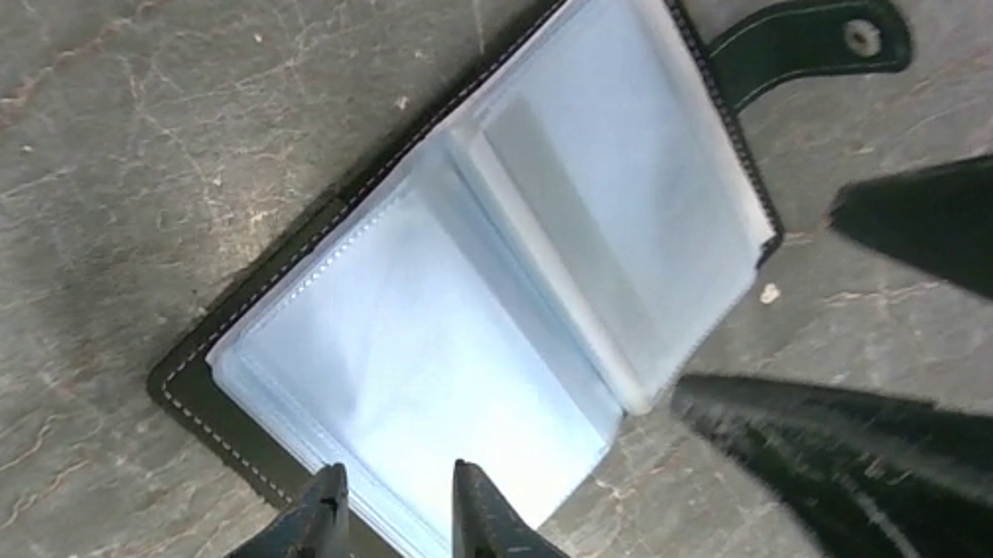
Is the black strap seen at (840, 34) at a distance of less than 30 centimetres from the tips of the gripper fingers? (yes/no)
yes
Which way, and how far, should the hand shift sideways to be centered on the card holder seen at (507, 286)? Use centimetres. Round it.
My estimate is 3 centimetres right.
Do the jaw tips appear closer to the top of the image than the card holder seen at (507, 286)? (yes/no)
No.
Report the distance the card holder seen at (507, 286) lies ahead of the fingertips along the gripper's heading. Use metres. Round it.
Approx. 0.06 metres.
